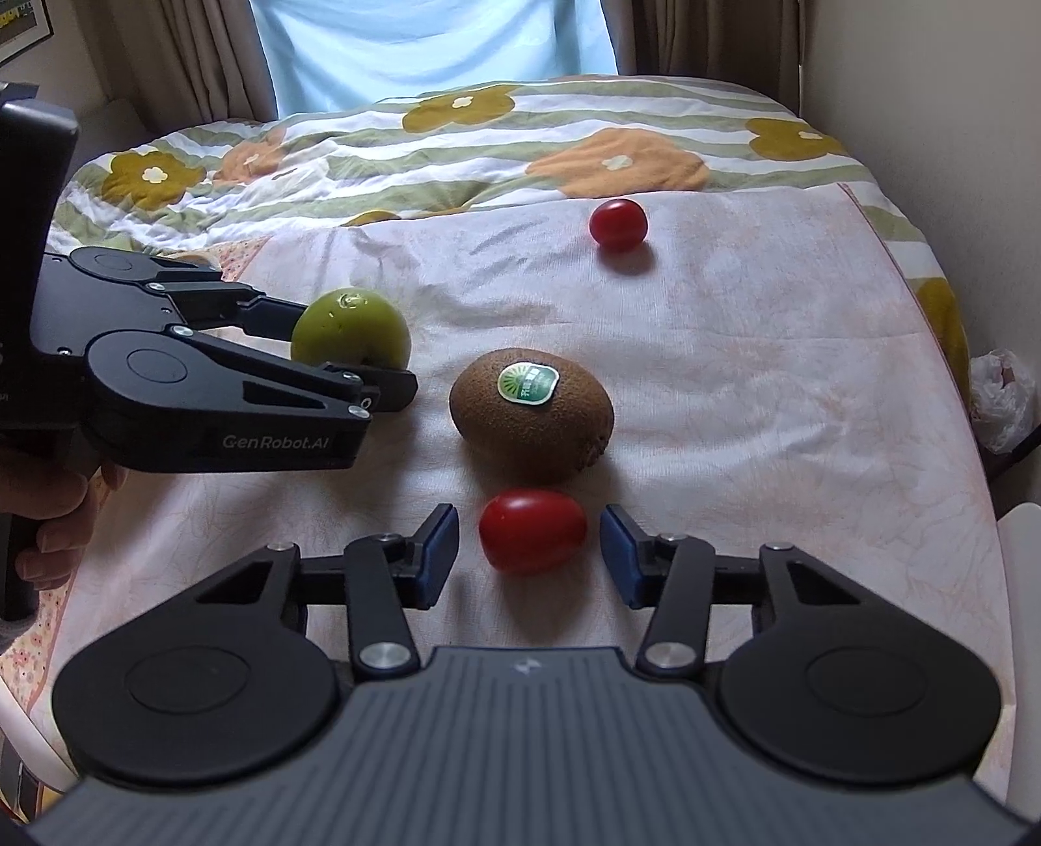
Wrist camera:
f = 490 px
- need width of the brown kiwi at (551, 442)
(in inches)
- Somewhere near 2.3 in.
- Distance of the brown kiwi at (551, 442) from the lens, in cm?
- It's roughly 16.2 cm from the lens.
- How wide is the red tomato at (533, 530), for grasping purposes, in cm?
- Probably around 3.4 cm.
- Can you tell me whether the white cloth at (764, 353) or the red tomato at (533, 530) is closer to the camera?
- The red tomato is closer to the camera.
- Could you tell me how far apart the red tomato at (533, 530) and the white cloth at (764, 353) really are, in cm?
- Roughly 13.8 cm in a straight line.
